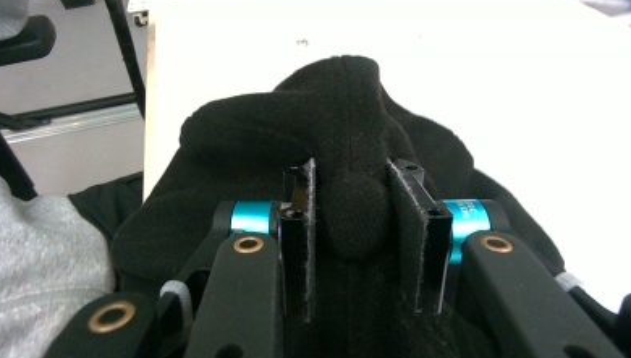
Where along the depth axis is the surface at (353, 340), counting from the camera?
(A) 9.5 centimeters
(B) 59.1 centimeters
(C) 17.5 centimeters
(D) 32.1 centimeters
(A) 9.5 centimeters
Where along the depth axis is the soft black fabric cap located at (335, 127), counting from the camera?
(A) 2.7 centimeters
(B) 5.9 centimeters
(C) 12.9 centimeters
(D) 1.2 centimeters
(C) 12.9 centimeters
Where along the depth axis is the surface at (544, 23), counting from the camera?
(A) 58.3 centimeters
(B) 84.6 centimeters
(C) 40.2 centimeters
(C) 40.2 centimeters
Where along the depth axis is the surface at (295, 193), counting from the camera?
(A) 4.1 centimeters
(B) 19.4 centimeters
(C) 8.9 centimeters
(C) 8.9 centimeters
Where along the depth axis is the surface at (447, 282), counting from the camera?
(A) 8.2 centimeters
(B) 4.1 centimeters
(A) 8.2 centimeters
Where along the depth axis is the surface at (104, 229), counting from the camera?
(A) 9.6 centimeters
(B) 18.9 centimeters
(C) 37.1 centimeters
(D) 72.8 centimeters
(C) 37.1 centimeters
